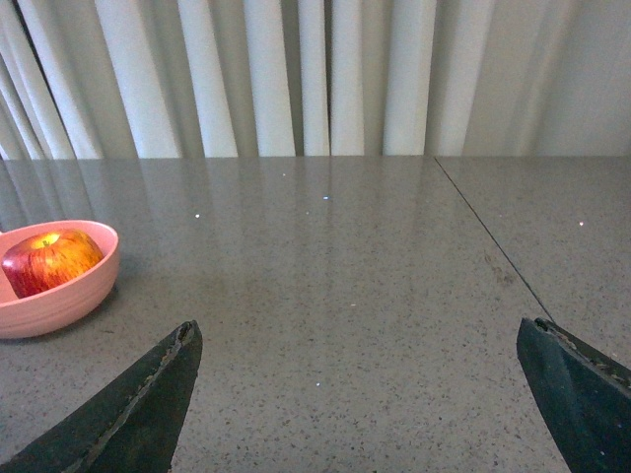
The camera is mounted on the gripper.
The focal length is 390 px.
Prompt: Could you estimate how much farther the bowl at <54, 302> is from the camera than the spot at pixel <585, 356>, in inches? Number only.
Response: 8.2

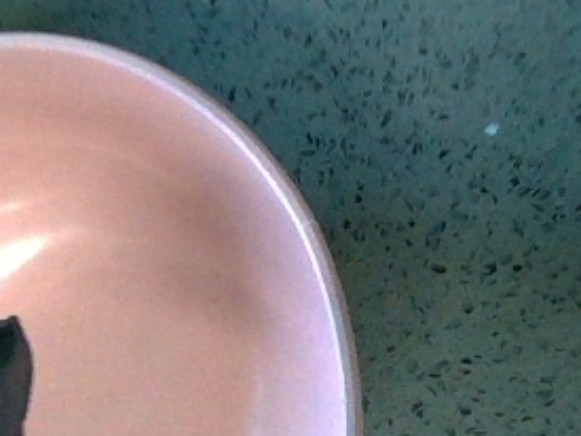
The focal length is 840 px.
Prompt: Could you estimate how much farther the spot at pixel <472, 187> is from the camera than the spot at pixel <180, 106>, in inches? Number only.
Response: 1.6

